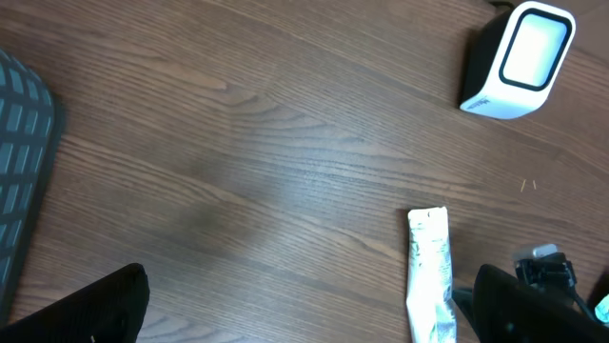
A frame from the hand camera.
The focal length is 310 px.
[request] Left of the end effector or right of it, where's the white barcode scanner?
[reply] right
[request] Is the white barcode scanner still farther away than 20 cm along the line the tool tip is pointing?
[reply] yes
